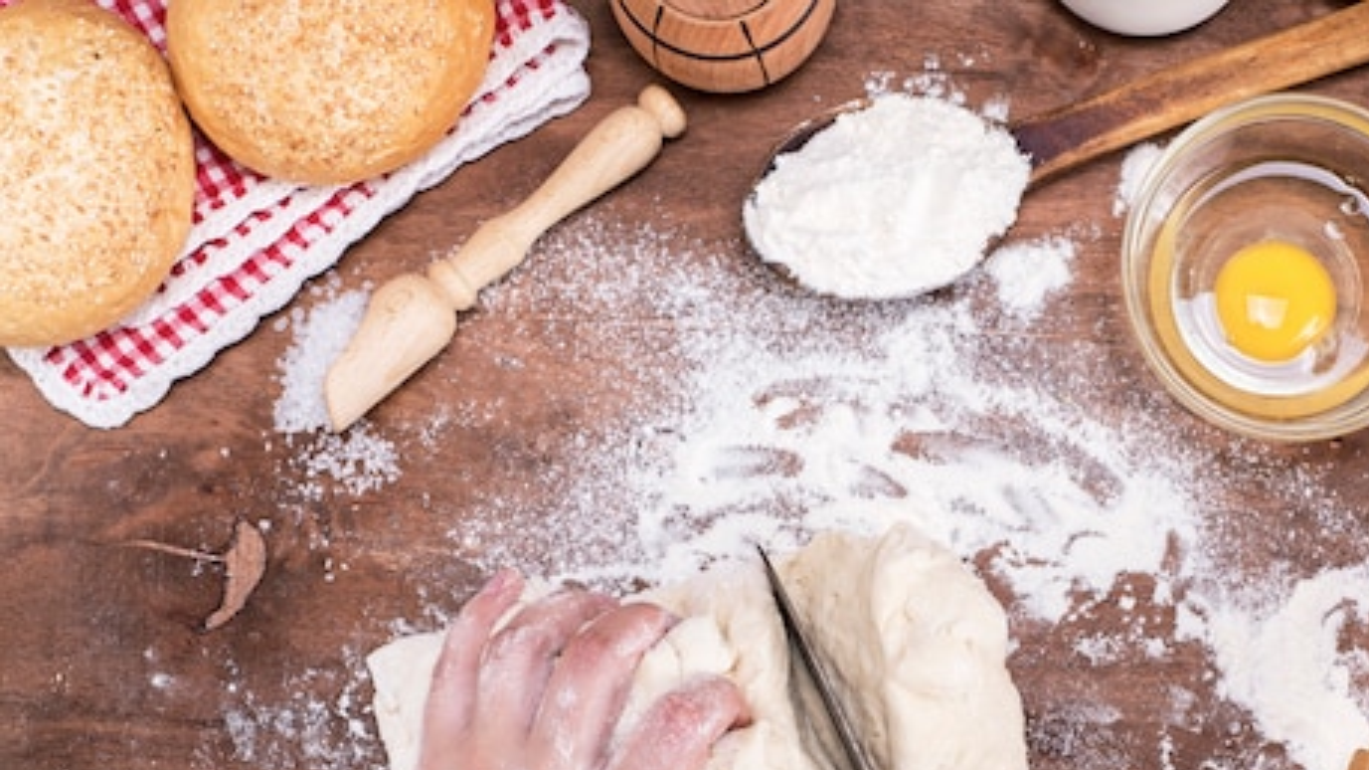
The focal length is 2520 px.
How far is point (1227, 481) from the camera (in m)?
0.863
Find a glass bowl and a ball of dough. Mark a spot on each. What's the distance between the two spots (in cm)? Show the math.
Glass bowl: at (1278, 261), depth: about 86.0 cm
Ball of dough: at (788, 747), depth: about 82.4 cm
Gap in the image plane: about 23.3 cm
Depth gap = 86.0 - 82.4 = 3.6 cm
Straight-line distance = sqrt(gap in the image plane^2 + depth gap^2) = sqrt(23.3^2 + 3.6^2) = 23.6 cm
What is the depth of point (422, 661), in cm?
85.1
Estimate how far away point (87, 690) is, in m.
0.868
